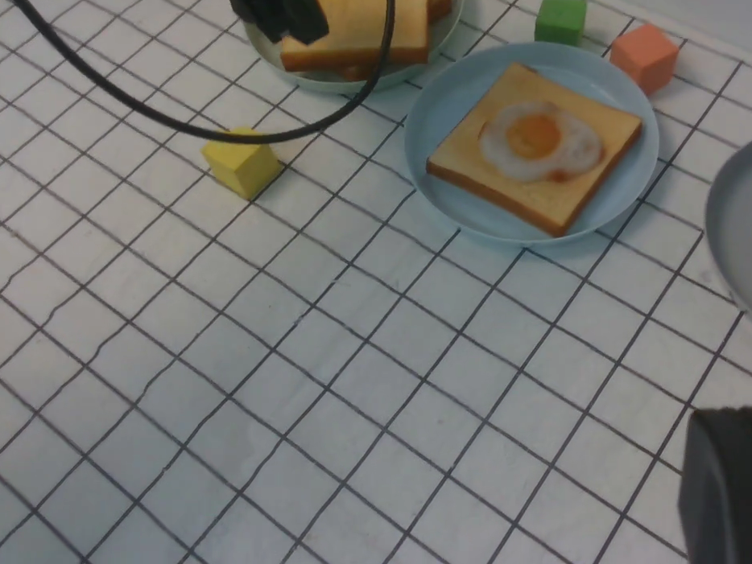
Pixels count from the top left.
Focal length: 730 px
Which vertical line of a 3x3 composition grid lies closer to the bare pale blue plate located at (575, 67): right or left? Answer in JSON.
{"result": "right"}
To get the yellow cube located at (245, 164) more centred, should the arm rotate the camera a bit right? Answer in JSON.
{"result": "no"}
